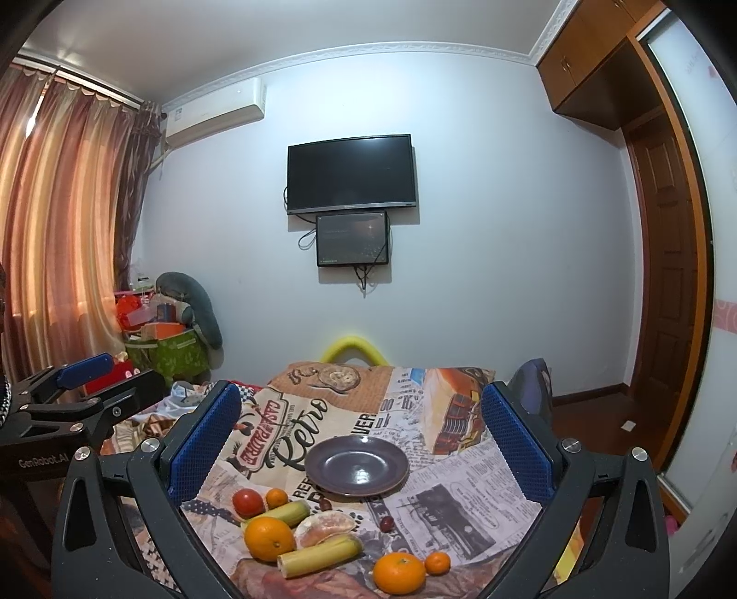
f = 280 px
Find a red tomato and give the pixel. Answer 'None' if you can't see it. (248, 501)
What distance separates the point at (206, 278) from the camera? Approx. 173 centimetres
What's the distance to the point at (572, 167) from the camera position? Approx. 134 centimetres
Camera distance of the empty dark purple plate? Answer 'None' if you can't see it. Approx. 48 centimetres
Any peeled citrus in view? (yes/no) Yes
